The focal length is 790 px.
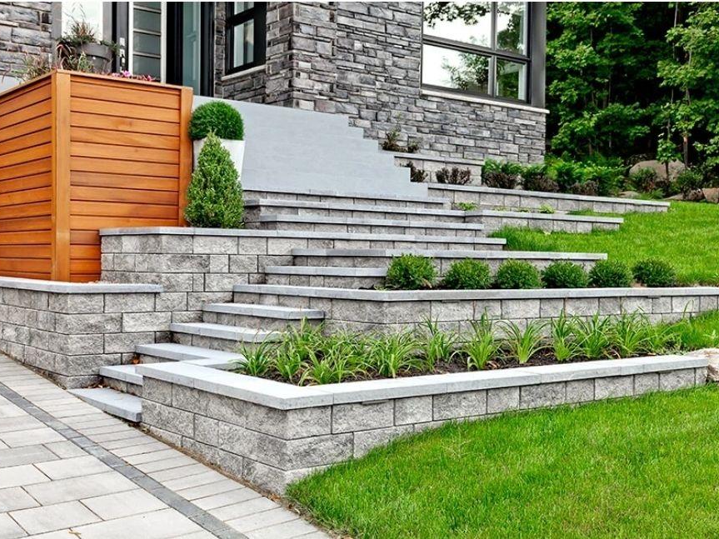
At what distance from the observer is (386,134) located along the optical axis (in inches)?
435

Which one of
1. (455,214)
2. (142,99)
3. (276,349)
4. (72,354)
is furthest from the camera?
(455,214)

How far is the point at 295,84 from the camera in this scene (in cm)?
992

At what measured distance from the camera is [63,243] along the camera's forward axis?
21.8ft

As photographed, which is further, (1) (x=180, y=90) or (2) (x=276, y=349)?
(1) (x=180, y=90)

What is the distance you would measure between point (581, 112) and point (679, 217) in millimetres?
12522

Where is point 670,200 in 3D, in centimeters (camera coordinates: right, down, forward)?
(584, -130, 1484)

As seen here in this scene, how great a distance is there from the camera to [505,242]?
7737 millimetres

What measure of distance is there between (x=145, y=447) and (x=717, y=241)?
719 cm

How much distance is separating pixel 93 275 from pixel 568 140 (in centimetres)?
1661

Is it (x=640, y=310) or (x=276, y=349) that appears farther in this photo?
(x=640, y=310)

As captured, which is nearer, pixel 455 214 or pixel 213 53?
pixel 455 214

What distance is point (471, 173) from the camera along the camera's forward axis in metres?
11.0

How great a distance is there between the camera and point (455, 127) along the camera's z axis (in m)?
12.1

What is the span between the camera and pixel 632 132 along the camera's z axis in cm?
2076

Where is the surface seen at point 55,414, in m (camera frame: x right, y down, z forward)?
(-2.01, 0.96, 5.20)

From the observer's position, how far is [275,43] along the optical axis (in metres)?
10.2

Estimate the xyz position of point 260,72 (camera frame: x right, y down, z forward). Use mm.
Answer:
(-1340, -2656, 10631)

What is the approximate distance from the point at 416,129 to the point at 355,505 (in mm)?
8665

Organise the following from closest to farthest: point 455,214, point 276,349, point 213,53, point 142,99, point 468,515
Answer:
point 468,515 < point 276,349 < point 142,99 < point 455,214 < point 213,53

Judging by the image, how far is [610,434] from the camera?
13.6ft

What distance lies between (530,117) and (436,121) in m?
2.14

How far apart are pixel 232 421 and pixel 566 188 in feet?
27.1
